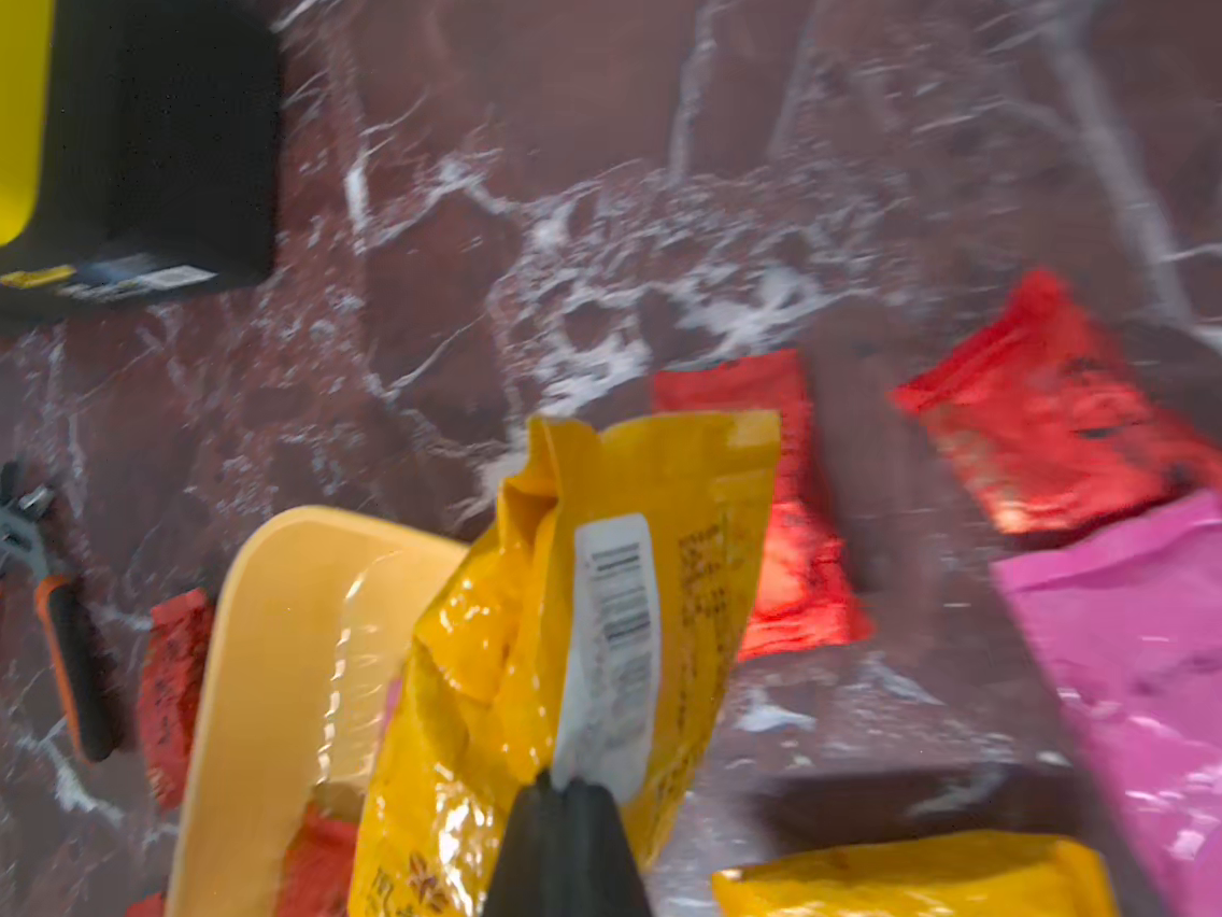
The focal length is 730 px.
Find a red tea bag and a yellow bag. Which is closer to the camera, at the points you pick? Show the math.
Red tea bag: at (1043, 424), depth ≈ 20.7 cm
Yellow bag: at (578, 635), depth ≈ 9.0 cm
Depths: 9.0 < 20.7
Closer to the camera: yellow bag
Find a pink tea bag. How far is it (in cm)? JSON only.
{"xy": [1216, 720], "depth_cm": 17.8}
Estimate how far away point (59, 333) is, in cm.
49.8
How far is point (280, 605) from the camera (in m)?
0.32
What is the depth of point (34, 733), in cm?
46.4
